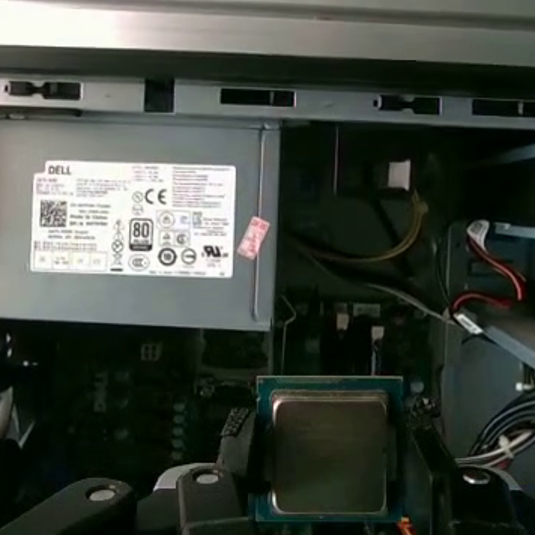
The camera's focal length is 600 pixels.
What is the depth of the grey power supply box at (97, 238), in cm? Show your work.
True size ~ 7.6 cm
Opposite edges: (93, 321), (103, 123)
Size in the image = sqrt((103 - 93)**2 + (321 - 123)**2) = 198 px
Distance from the camera = focal length * true size / size in the image = 600 * 7.6 / 198 = 23.0 cm
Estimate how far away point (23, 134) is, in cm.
22.7
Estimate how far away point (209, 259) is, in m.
0.226
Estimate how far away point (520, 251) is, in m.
0.309
